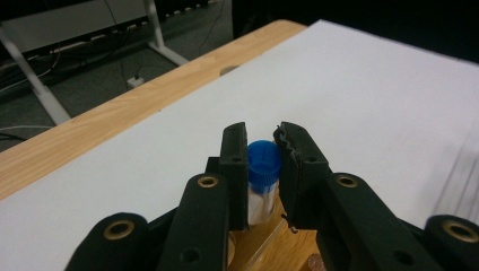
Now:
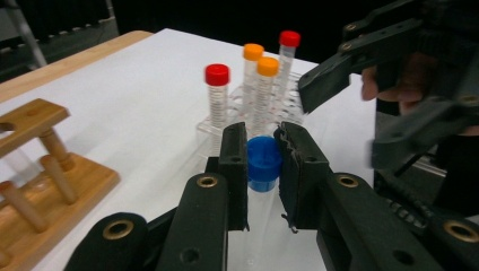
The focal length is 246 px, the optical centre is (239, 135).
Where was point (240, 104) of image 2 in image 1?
out of view
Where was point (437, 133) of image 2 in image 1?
out of view
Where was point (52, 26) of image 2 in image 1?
[169, 5]
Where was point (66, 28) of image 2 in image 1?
[179, 8]
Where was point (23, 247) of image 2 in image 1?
out of view
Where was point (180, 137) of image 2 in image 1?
[392, 192]
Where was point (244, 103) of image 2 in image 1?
out of view
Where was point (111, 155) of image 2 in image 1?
hidden
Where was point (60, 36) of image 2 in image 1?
[174, 16]
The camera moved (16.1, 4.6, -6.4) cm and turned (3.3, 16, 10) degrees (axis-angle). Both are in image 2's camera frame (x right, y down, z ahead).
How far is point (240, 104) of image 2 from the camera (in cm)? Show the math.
Same point in image 1: out of view, so can't triangulate
Depth by eye ≈ 26.5 cm
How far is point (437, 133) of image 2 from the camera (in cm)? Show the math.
Same point in image 1: out of view, so can't triangulate
Depth by eye ≈ 11.5 cm
